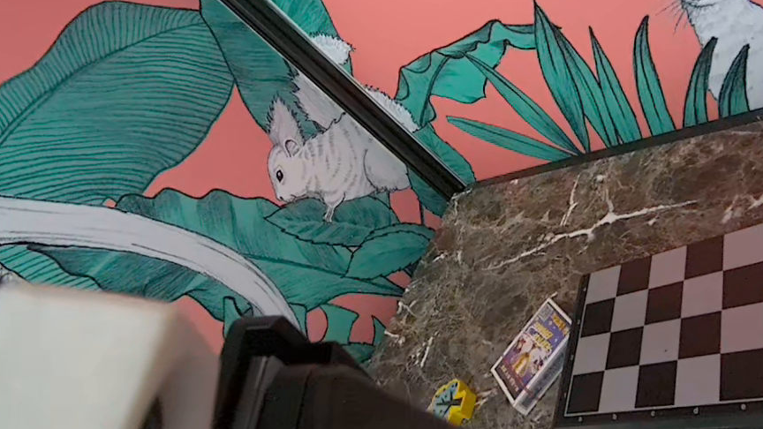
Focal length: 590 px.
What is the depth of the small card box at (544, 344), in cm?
52.5
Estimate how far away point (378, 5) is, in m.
0.735
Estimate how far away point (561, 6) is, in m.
0.606
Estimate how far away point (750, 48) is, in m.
0.543
